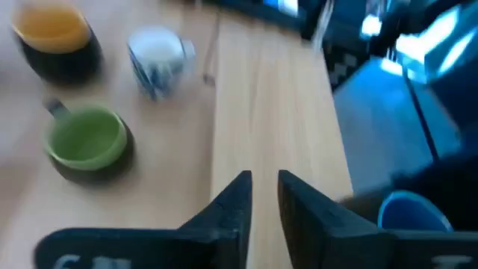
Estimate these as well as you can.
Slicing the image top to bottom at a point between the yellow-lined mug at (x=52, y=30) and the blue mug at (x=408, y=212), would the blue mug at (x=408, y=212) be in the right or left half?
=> Right.
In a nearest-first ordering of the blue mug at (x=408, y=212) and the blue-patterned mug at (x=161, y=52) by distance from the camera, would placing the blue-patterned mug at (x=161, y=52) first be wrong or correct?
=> Wrong.
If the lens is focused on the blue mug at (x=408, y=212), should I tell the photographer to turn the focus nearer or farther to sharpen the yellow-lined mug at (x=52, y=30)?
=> Farther.
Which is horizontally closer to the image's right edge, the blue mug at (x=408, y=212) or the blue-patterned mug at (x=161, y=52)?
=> The blue mug.
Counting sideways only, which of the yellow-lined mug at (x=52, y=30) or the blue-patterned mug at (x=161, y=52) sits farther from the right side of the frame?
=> The yellow-lined mug.
